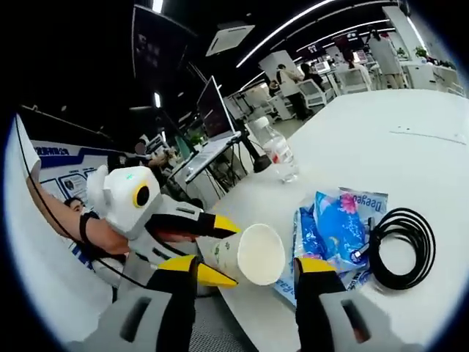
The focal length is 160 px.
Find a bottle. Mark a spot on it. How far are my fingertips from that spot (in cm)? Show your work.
Where the fingertips would meet: at (255, 247), depth: about 12.8 cm
Bottle: at (274, 144), depth: about 34.1 cm
Ahead = object depth - fingertip depth = 34.1 - 12.8 = 21.3 cm
Right of the fingertips: about 6.2 cm
Down from the fingertips: about -14.5 cm
Total distance = sqrt(ahead^2 + right^2 + down^2) = sqrt(21.3^2 + 6.2^2 + (-14.5)^2) = 26.5 cm
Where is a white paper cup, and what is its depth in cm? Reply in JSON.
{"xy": [251, 254], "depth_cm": 13.4}
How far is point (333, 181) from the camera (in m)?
0.299
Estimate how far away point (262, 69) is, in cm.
428.1
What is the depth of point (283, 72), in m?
2.544
